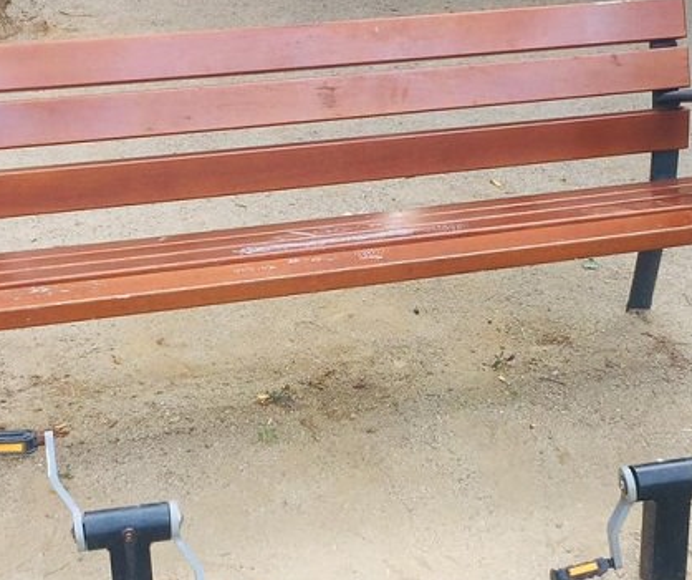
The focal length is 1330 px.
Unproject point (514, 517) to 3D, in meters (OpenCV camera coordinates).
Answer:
(0.39, 0.53, 3.11)

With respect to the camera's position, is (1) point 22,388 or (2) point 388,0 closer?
(1) point 22,388

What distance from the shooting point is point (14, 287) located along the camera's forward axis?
298cm

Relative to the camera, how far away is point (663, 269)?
14.4ft

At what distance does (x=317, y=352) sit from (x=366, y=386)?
258mm

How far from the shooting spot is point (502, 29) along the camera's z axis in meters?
3.60

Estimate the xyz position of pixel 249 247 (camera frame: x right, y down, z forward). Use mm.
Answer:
(-231, -101, 3187)

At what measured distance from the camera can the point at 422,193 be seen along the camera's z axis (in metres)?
5.05

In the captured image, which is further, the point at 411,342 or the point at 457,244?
the point at 411,342

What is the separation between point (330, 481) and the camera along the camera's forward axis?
3.28 m

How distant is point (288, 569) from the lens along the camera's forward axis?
296 centimetres

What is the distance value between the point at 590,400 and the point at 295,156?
1.04m

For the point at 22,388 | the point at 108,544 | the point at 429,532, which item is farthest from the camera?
the point at 22,388

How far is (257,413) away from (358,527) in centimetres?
60

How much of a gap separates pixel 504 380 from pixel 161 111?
47.1 inches

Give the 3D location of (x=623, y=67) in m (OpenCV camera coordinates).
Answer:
(0.77, -0.62, 3.65)

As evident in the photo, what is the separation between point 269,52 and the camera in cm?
347

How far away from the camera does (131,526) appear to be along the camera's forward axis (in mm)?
2551

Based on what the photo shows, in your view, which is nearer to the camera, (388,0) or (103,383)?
(103,383)

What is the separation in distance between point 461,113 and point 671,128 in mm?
2318

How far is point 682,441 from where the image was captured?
3.39 metres

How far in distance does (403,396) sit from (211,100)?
3.13 ft

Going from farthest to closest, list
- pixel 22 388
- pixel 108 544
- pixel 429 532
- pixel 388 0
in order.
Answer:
pixel 388 0, pixel 22 388, pixel 429 532, pixel 108 544
